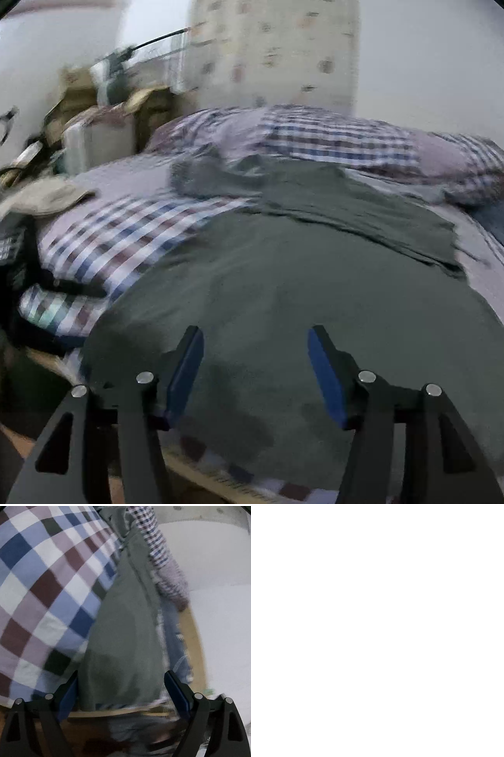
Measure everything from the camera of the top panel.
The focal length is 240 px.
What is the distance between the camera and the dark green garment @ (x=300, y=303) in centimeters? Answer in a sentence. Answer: It's roughly 22.6 cm from the lens.
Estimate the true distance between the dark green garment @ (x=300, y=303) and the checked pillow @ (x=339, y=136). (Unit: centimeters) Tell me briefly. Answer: roughly 83.4 cm
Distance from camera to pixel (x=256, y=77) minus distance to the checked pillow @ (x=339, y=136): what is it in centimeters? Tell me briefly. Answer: Approximately 39.9 cm.
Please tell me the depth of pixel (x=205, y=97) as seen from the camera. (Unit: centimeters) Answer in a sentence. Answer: That's 140.2 cm.
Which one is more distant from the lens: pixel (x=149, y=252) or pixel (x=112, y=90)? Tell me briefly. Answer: pixel (x=112, y=90)
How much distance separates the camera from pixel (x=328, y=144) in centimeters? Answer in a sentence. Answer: It's roughly 84.0 cm from the lens.
